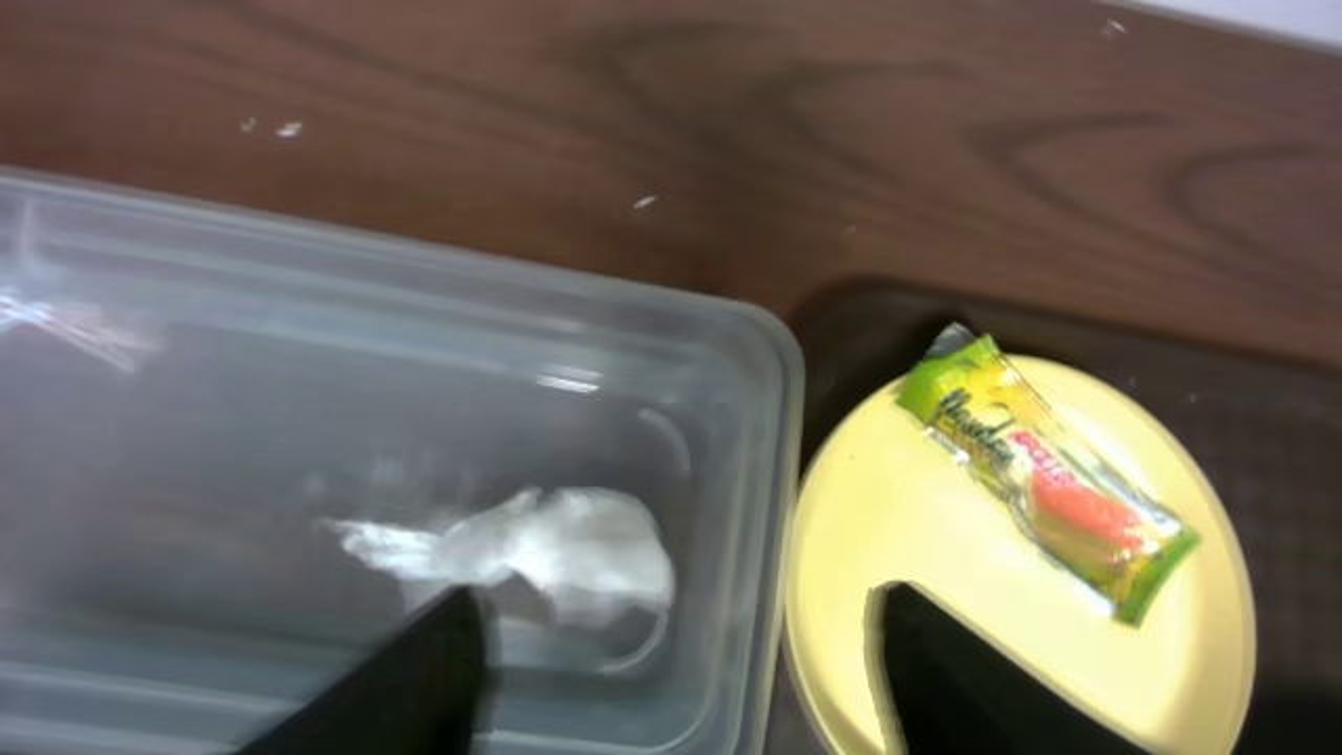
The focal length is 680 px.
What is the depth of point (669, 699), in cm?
25.0
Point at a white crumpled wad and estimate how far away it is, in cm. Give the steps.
Location: (558, 556)
Edge pixels: (357, 558), (669, 558)
Apparent size = 669 − 357 = 312 px
Physical size ≈ 11.9 cm
Distance = focal length × physical size ÷ apparent size = 680 × 11.9 ÷ 312 = 25.9 cm
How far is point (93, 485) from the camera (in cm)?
25.7
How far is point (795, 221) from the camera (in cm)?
30.7
